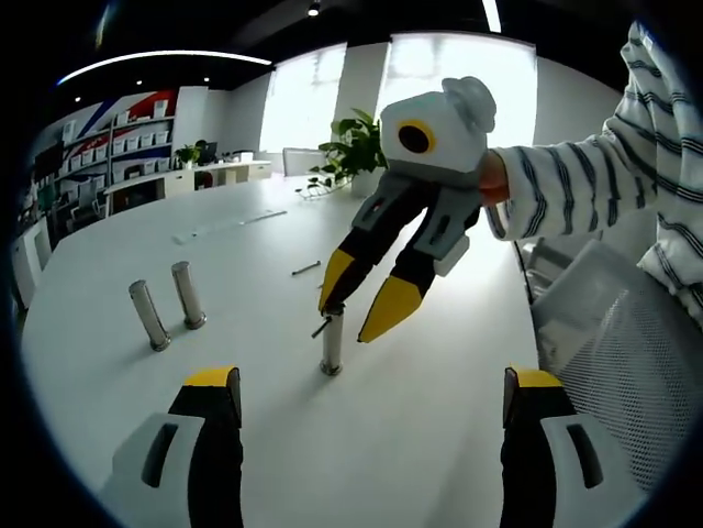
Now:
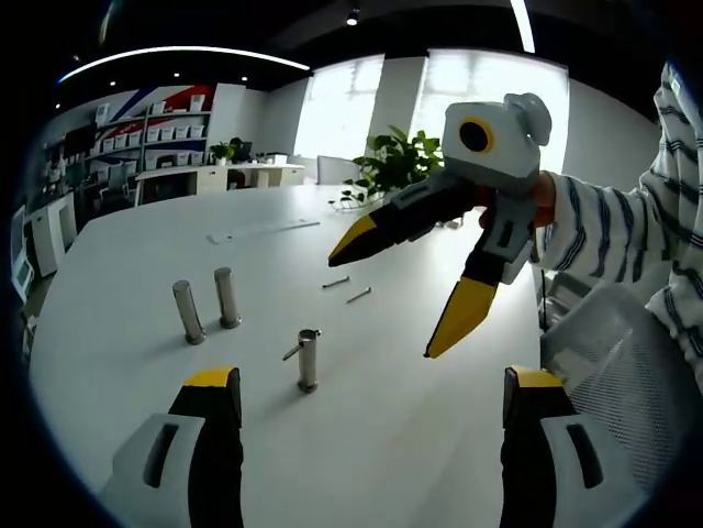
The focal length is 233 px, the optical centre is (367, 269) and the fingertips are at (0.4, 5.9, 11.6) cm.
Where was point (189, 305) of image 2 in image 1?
[149, 308]
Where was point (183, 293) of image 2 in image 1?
[141, 294]
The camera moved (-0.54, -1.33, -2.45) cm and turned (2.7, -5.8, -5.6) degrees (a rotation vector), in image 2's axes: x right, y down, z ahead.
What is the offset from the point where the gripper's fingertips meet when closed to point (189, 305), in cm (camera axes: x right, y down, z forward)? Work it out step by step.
Same point in image 1: (149, 308)
Lens distortion: too large to triangulate
Depth ≈ 17.1 cm
Right of the camera ≈ -16.7 cm
Down from the camera ≈ 3.4 cm
From the fingertips = (right, down, depth) − fingertips = (-16.7, 3.4, 17.1) − (0.4, 5.9, 11.6) = (-17.1, -2.5, 5.5) cm
Between the fingers? no
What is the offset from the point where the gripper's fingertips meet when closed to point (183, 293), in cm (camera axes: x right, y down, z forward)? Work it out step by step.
Same point in image 1: (141, 294)
Lens distortion: too large to triangulate
Depth ≈ 16.3 cm
Right of the camera ≈ -16.7 cm
Down from the camera ≈ 2.2 cm
From the fingertips = (right, down, depth) − fingertips = (-16.7, 2.2, 16.3) − (0.4, 5.9, 11.6) = (-17.1, -3.7, 4.7) cm
Between the fingers? no
